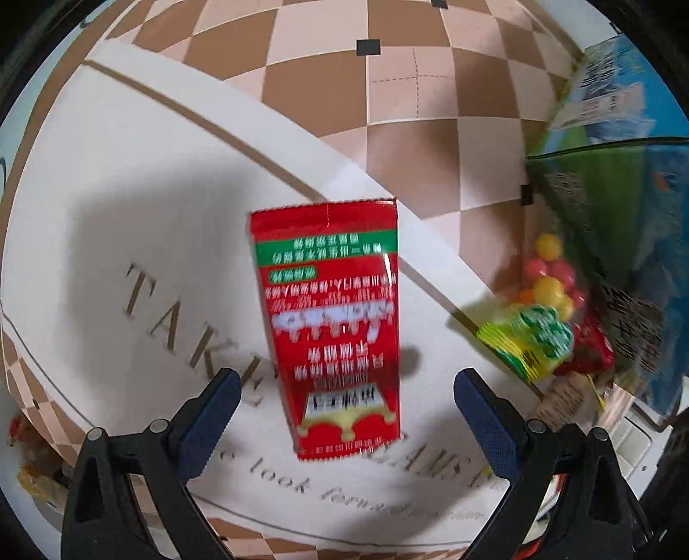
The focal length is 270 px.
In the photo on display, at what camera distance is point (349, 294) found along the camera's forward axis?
0.345 feet

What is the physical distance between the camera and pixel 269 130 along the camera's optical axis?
0.291 ft

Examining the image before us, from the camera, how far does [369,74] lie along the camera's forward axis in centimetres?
8.8

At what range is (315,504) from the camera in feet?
0.446

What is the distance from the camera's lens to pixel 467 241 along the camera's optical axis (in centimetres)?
11.2

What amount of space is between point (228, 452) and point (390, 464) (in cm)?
9.6

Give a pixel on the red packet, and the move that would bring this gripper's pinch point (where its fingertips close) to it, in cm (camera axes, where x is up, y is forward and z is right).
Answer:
(331,318), offset (2.4, -2.4, -0.6)

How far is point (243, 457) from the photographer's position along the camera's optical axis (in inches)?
4.70

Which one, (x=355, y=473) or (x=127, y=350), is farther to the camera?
(x=355, y=473)

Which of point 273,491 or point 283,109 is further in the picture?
point 273,491

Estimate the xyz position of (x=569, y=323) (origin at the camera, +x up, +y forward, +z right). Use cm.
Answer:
(-1.6, 10.4, 12.0)

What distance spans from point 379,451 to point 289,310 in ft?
0.317

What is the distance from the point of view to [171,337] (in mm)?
100

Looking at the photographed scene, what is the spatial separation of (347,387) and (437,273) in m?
0.065

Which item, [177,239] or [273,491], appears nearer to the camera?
[177,239]

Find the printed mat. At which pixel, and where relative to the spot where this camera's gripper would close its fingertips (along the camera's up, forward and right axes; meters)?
[142,206], offset (0.072, -0.045, -0.089)

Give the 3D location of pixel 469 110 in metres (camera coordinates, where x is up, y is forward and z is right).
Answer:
(0.091, 0.098, 0.061)

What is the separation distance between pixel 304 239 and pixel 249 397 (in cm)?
7.7

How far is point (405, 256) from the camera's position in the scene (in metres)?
0.108
